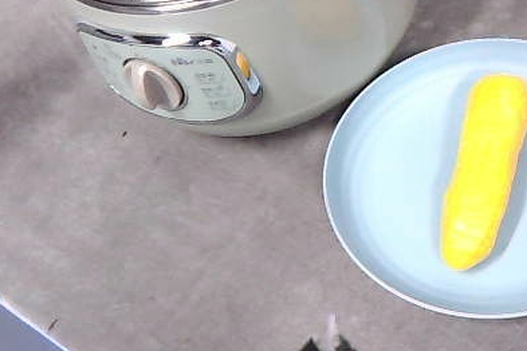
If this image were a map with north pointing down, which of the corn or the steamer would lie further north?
the corn
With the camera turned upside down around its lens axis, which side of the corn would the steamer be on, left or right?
right
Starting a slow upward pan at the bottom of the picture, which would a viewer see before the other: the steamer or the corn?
the corn
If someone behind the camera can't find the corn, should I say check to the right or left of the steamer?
right
